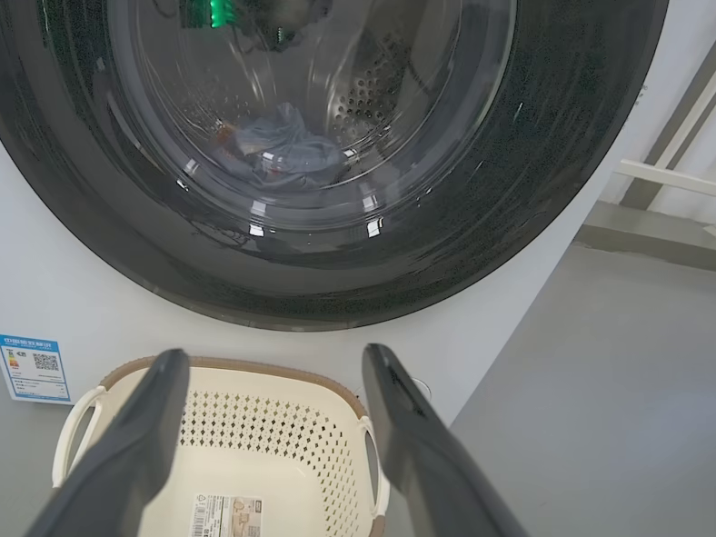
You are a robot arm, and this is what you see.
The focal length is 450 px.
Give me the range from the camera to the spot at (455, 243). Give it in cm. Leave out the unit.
42.1
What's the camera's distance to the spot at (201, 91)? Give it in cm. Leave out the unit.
35.5
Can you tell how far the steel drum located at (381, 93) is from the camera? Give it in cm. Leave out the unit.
37.9
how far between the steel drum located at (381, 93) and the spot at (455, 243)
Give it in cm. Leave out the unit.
14.5
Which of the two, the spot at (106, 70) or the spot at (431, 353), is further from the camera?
spot at (431, 353)
